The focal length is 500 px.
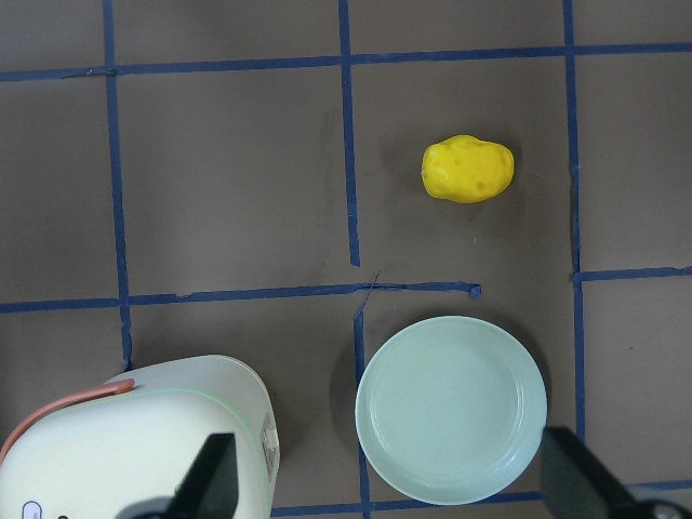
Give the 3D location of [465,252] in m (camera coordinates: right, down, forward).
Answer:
(0.127, -0.008, 0.543)

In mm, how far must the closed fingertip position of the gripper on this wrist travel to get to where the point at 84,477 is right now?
299

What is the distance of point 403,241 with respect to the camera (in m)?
0.541

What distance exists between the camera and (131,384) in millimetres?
402

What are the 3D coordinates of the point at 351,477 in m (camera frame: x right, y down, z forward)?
(0.004, 0.239, 0.551)

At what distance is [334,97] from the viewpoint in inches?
20.93

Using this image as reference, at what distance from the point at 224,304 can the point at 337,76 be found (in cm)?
27.1

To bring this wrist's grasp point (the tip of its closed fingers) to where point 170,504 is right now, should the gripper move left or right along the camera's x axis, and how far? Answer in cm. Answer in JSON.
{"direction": "left", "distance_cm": 5.2}

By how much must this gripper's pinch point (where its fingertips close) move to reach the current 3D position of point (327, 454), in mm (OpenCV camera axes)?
(-35, 156, 389)

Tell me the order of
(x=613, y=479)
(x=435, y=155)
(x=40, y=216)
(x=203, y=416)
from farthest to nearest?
(x=40, y=216) > (x=435, y=155) > (x=203, y=416) > (x=613, y=479)

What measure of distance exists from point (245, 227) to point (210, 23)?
0.709 ft

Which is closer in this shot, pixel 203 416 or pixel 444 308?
pixel 203 416

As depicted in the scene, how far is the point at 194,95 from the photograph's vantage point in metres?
0.527

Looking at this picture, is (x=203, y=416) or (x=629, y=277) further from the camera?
(x=629, y=277)

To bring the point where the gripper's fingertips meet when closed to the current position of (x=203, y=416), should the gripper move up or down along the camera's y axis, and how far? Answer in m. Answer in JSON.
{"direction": "down", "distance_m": 0.058}

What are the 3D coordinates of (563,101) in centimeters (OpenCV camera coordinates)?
(23.1, -17.0, 53.8)

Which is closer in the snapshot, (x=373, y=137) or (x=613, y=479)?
(x=613, y=479)

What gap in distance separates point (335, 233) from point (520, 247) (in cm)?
20.0

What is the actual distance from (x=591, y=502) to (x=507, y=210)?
45.6 centimetres

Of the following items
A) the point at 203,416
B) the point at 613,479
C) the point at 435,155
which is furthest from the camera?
the point at 435,155

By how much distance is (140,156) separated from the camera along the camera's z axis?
529mm

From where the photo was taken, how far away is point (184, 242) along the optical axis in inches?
21.03

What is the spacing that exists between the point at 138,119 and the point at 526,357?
0.479 metres

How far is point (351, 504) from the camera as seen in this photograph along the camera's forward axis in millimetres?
552

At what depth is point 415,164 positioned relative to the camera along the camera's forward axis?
0.537 metres

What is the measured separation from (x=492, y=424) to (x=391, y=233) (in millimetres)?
234

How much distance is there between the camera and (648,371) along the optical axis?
0.554 m
